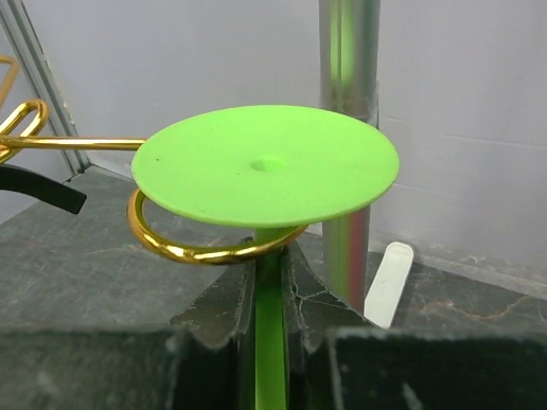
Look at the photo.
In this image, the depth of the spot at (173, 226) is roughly 22.1 inches.
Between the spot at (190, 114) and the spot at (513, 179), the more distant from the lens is the spot at (190, 114).
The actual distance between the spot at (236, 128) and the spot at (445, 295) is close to 13.9 inches.
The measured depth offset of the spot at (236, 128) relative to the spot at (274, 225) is 1.6 inches.
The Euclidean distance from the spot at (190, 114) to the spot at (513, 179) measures 14.8 inches.
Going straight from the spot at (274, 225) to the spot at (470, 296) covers 14.9 inches.
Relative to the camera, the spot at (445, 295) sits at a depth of 16.2 inches.
